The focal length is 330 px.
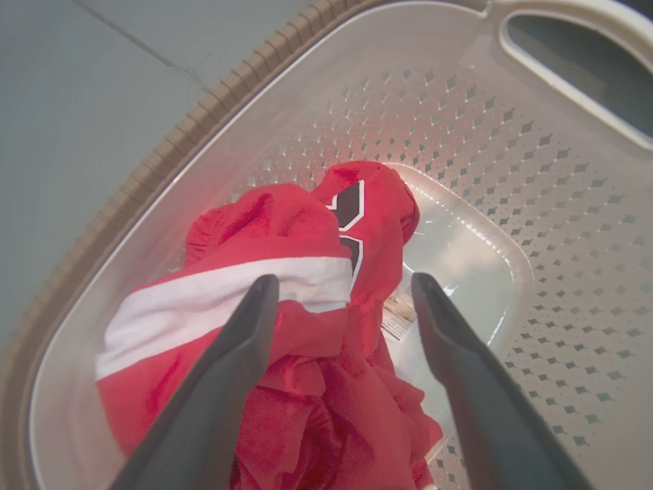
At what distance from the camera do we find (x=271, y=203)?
0.519 ft

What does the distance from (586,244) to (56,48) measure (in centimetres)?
49.5

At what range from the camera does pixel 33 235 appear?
11.94 inches

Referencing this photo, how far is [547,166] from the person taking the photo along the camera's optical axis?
0.599ft

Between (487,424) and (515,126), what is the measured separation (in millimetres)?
173

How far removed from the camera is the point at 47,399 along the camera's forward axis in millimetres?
141

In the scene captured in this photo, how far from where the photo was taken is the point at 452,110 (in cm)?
19.4

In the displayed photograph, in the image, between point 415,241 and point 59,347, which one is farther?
point 415,241

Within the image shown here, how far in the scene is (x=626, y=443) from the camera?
0.424 ft

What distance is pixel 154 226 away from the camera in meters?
0.15

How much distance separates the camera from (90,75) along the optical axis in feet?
1.08

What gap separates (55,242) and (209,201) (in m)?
0.22

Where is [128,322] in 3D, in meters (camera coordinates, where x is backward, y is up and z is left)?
(-0.152, -0.034, 0.087)

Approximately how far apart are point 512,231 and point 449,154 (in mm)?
76

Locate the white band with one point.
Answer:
[215,299]

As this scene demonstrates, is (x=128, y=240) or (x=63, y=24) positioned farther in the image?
(x=63, y=24)

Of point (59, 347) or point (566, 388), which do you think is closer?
point (59, 347)

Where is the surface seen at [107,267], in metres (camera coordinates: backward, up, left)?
(-0.146, -0.010, 0.092)
